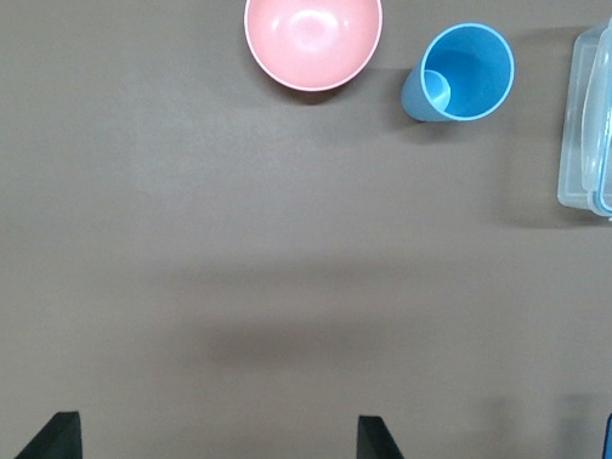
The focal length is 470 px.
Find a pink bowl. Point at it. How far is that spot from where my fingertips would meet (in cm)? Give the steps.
Where the fingertips would meet: pixel (223, 425), depth ≈ 16.4 cm
Pink bowl: pixel (312, 22), depth ≈ 49.8 cm
Forward = object depth - fingertip depth = 49.8 - 16.4 = 33.4 cm
Right of the fingertips ≈ 7.3 cm
Down from the fingertips ≈ -30.7 cm
Total distance = √(forward² + right² + down²) = √(33.4² + 7.3² + (-30.7)²) = 45.9 cm
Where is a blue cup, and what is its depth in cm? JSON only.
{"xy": [460, 73], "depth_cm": 48.4}
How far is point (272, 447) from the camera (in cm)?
57.9
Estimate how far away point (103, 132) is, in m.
0.526
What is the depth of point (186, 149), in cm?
52.8
